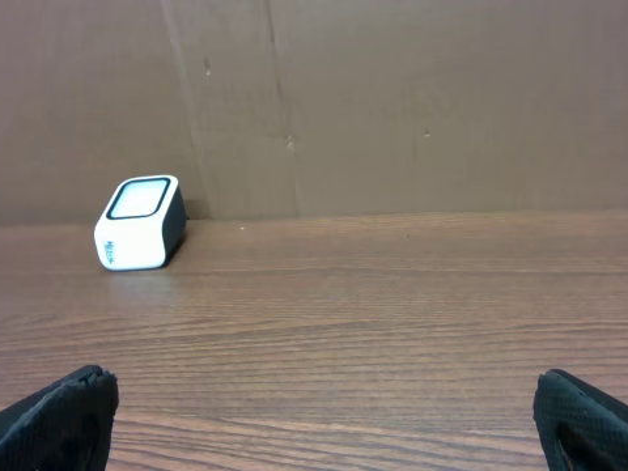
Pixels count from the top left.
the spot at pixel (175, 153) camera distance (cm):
66
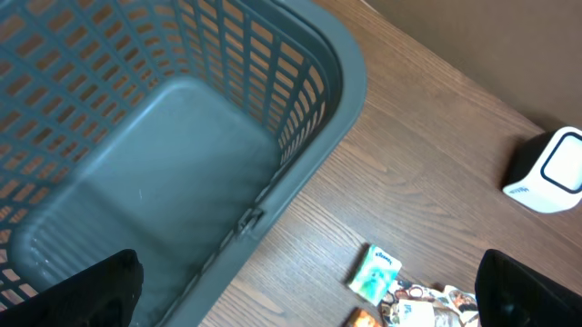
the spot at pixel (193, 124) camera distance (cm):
46
